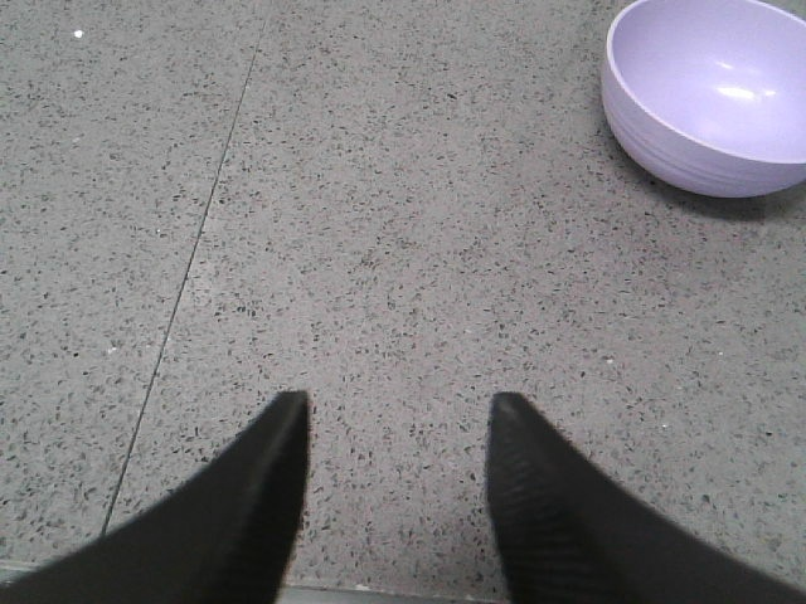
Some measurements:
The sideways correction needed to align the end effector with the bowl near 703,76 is 18 centimeters right.
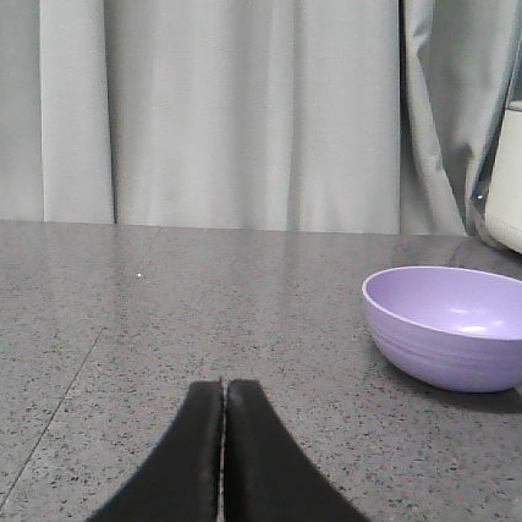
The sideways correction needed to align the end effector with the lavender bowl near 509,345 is 17 centimeters right.
